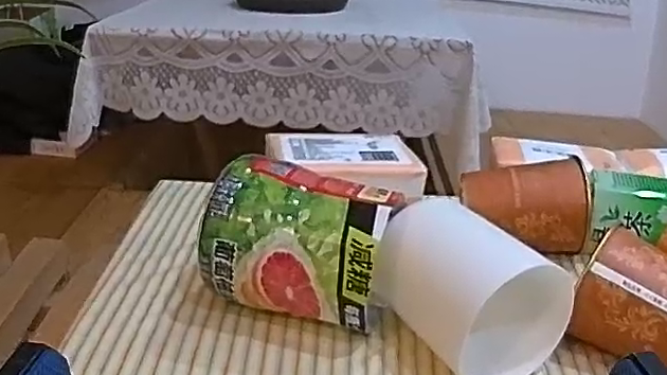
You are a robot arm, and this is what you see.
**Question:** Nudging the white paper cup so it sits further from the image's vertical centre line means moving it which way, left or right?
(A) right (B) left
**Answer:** (A) right

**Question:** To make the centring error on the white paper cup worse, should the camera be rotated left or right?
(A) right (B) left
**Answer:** (B) left

